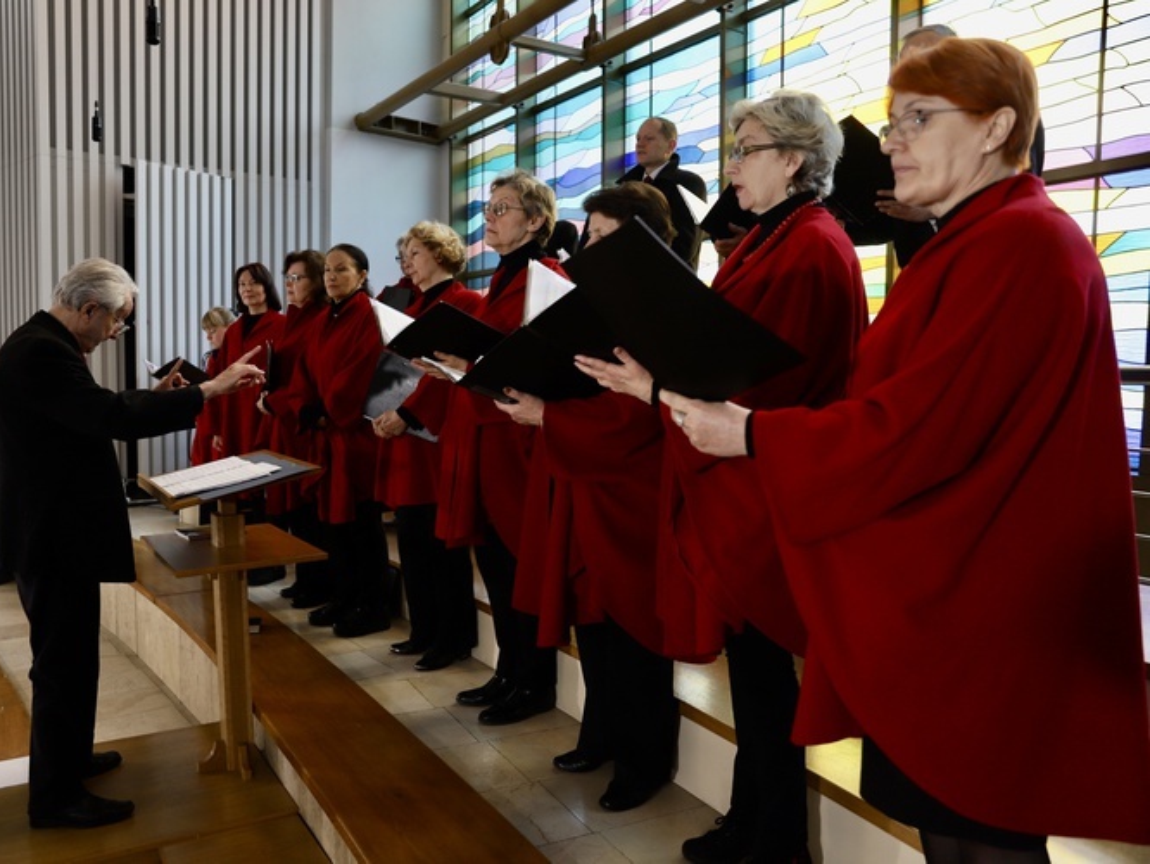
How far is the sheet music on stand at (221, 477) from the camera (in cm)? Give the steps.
Opposite edges: (159, 491), (272, 463)
Physical size ~ 28.9 cm
Size in the image = sqrt((272 - 159)**2 + (491 - 463)**2) = 116 px
Focal length ~ 960 px
Distance = focal length * physical size / size in the image = 960 * 28.9 / 116 = 239.2 cm
